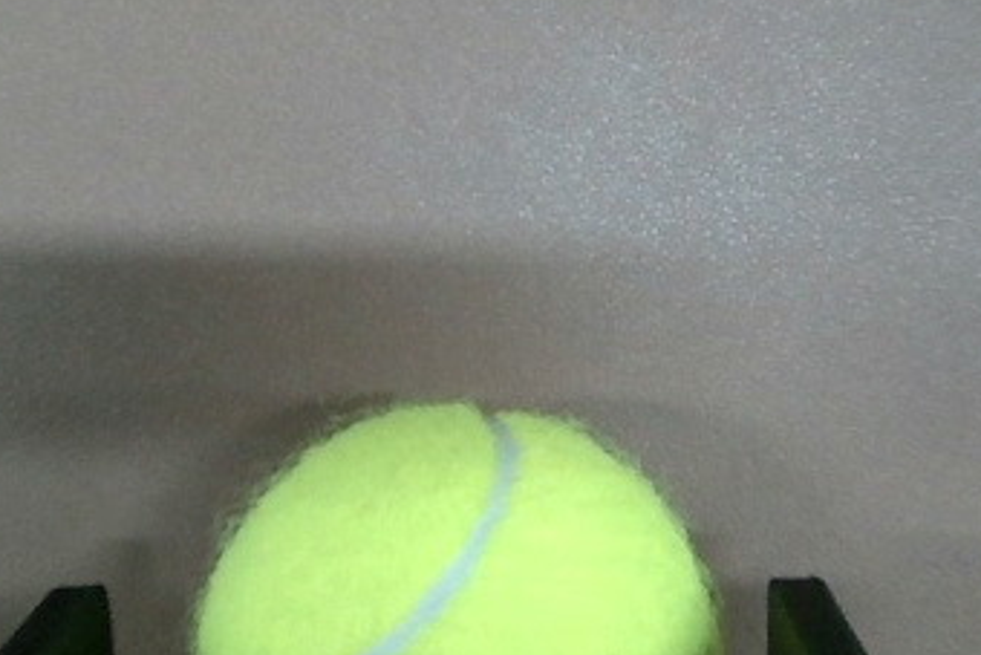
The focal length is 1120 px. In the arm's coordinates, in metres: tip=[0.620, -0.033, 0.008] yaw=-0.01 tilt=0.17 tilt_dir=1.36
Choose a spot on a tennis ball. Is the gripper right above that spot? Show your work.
Tennis ball: at (457, 653)
Spot straight below the gripper: (443, 618)
Gap right in the image ≈ 0.003 m
Gap up in the image ≈ 0.009 m (as if seen from straight overhead; perspective puts the point's pixel below the landing spot)
Image right, in the arm's axes = (cos(yaw), sin(yaw)) = (cos(-0.01), sin(-0.01)) = (1.000, -0.010)
Image up, in the arm's axes = (-sin(yaw), cos(yaw)) = (0.010, 1.000)
Move = gap right * image right + gap up * image up = 0.003 * (1.000, -0.010) + 0.009 * (0.010, 1.000) = (0.003, 0.009) m
Goal = tip + move = (0.620, -0.033) + (0.003, 0.009) = (0.623, -0.024) m
Distance to move = sqrt(0.003^2 + 0.009^2) = 0.009 m
Lined up (within 0.02 m)? 0.009 < 0.02, so yes
